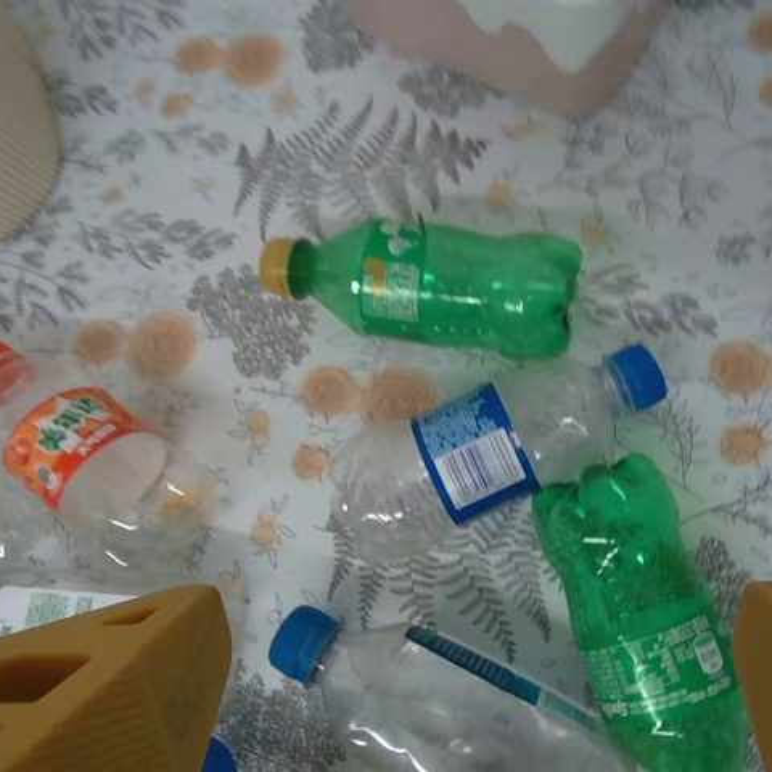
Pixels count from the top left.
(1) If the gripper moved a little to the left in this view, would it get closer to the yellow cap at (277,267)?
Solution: Yes.
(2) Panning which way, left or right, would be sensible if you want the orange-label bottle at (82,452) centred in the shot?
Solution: Left.
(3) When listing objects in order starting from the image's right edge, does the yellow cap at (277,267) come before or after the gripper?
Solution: After.
